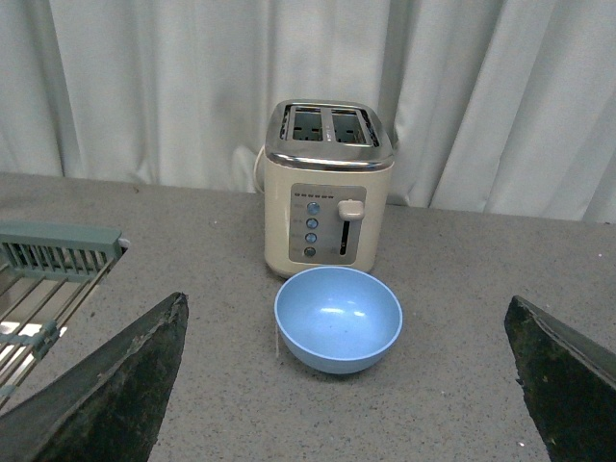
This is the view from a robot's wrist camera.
Question: For the blue bowl at x=337, y=319 and point x=451, y=38, which is farther from the camera? Reply in plain English.
Answer: Point x=451, y=38 is the farther one.

Question: Of point x=593, y=164 and point x=548, y=22, which lies nearer to the camera? Reply in plain English.
Answer: Point x=548, y=22 sits closer.

Question: i need the depth for point x=127, y=20
Reply in plain English.
Answer: About 60.1 cm from the camera.

Question: Tell me which of point x=251, y=358 and point x=253, y=246 sits nearer to the lens. Reply in plain English.
Answer: That's point x=251, y=358.

